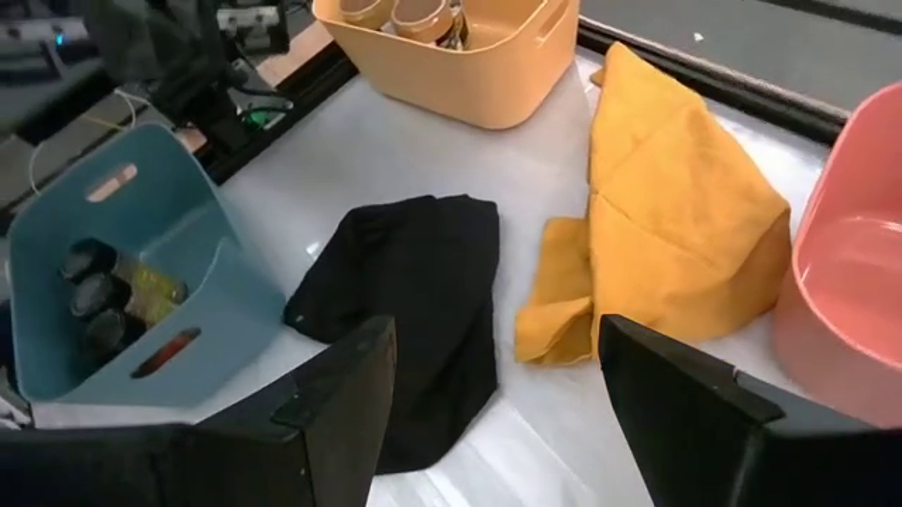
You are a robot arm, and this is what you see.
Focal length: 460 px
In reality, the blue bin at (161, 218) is 23 centimeters wide.
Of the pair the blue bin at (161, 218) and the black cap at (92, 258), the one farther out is the blue bin.
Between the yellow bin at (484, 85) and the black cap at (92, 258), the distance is 41 centimeters.
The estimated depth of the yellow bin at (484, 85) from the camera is 42 centimeters.
